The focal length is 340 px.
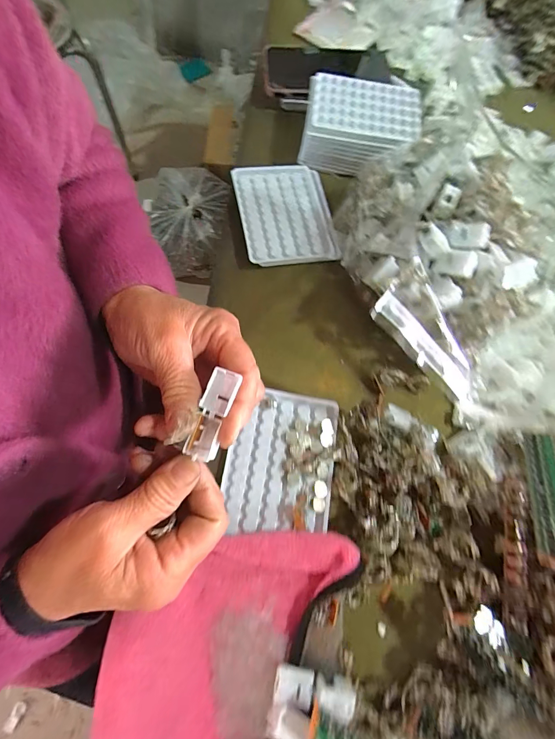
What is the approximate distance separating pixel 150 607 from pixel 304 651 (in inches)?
5.61

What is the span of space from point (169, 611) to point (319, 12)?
847mm

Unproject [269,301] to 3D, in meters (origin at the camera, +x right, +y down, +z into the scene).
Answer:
(-0.013, -0.074, 0.365)

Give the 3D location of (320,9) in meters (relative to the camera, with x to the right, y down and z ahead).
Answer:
(0.064, -0.602, 0.561)

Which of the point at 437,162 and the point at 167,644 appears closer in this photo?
the point at 167,644

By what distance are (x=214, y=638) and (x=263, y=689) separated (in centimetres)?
4.7

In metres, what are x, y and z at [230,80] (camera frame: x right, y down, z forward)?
(-0.241, -1.361, 1.535)

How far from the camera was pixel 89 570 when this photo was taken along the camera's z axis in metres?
0.167

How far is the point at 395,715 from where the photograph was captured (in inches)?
9.90

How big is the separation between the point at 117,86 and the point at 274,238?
1549 millimetres

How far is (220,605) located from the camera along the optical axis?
0.260m

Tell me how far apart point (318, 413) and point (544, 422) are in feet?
0.682

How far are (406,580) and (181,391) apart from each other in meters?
0.230

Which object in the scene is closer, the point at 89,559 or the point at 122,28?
the point at 89,559

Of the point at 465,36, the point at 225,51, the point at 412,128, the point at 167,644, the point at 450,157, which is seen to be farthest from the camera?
the point at 225,51

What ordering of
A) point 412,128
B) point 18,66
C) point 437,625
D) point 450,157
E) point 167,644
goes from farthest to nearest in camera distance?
point 412,128, point 450,157, point 437,625, point 167,644, point 18,66

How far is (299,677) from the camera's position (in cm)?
24.7

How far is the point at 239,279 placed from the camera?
0.367 m

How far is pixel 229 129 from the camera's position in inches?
49.44

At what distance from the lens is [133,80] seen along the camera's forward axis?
136.0 cm

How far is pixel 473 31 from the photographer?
0.532 meters

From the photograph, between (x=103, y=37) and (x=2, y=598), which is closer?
(x=2, y=598)

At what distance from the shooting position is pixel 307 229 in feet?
1.292
